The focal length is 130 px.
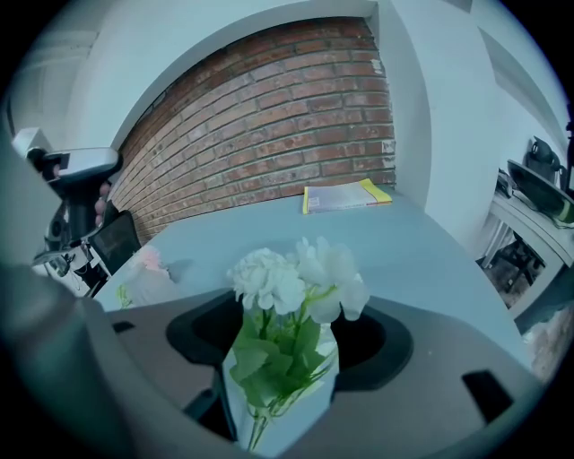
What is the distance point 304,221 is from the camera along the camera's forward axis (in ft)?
1.164

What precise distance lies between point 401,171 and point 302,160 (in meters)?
0.375

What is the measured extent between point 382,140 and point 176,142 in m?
0.905

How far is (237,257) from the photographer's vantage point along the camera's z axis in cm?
29.0

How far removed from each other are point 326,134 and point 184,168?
2.225ft

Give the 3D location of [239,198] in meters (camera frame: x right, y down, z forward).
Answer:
(-0.214, -0.124, 0.611)

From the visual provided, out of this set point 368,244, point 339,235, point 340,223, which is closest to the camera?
point 368,244

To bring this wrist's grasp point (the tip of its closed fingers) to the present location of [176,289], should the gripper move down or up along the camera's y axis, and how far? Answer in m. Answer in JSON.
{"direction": "down", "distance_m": 0.090}

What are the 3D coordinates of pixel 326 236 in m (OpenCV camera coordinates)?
(0.086, 0.024, 0.281)

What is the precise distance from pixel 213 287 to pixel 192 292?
0.050 m

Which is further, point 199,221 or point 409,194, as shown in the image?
point 199,221

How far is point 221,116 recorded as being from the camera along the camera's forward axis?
428 millimetres

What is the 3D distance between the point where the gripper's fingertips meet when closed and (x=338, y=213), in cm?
29.5

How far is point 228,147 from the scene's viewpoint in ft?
1.618

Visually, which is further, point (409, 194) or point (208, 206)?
point (208, 206)

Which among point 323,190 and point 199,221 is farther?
point 199,221

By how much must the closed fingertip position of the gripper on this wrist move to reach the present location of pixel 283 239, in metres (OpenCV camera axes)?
(0.003, -0.019, 0.201)

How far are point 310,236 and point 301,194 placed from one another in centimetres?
29.8

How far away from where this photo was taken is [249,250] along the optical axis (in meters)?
0.302

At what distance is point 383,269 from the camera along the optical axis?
17.5cm

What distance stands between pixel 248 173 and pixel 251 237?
319 millimetres

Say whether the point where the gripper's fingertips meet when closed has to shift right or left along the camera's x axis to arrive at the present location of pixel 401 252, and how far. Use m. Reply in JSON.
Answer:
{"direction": "right", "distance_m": 0.204}

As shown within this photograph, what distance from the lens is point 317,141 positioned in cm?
43.6

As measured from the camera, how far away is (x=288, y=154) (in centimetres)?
47.9

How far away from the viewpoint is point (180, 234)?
1.711 feet

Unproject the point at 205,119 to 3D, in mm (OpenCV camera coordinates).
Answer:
(-336, -445, 437)

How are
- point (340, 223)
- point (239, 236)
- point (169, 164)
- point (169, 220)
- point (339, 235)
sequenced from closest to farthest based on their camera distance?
point (339, 235)
point (340, 223)
point (239, 236)
point (169, 164)
point (169, 220)
